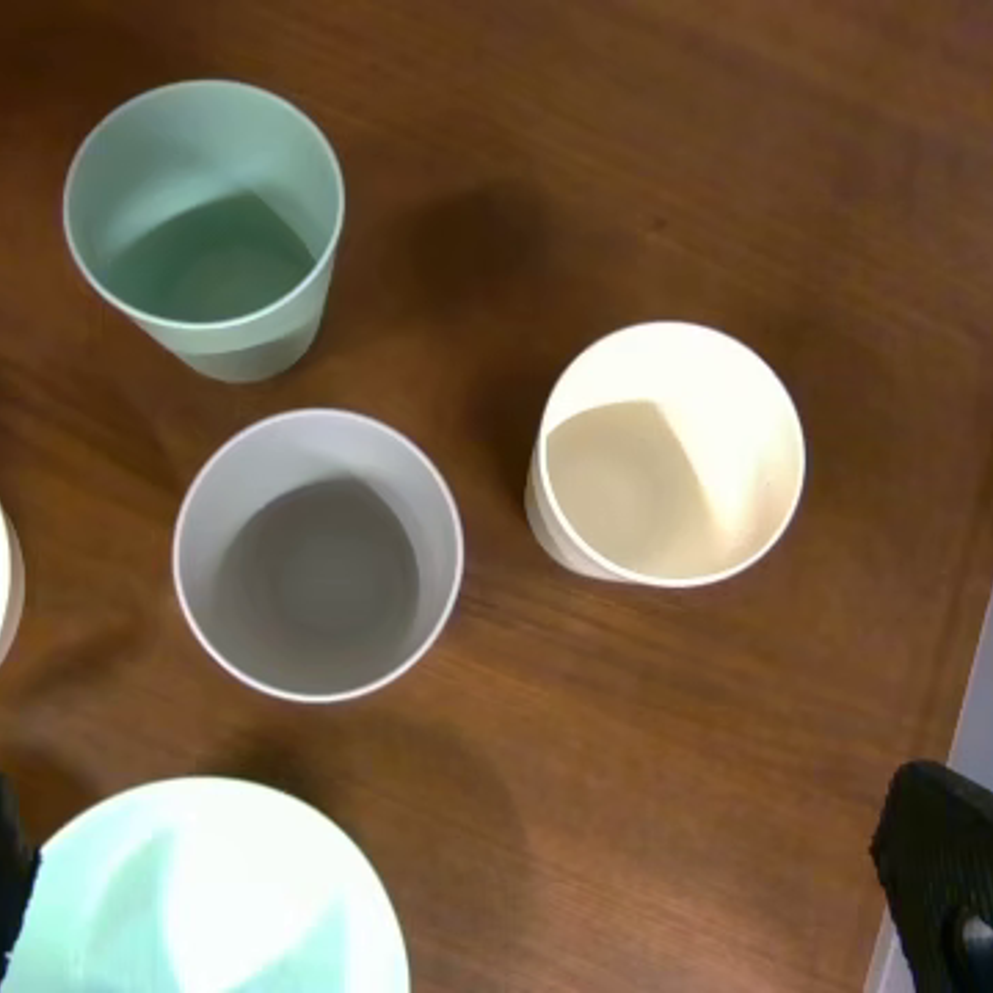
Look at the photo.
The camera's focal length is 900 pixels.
in this photo, which way does the white plastic cup located at (666, 478) have to slide to end up at the mint-green cup located at (205, 180): right or left?
Answer:
left
Toward the white plastic cup located at (666, 478), does the mint-green cup located at (205, 180) need to move up or down in the image?
Answer:
down
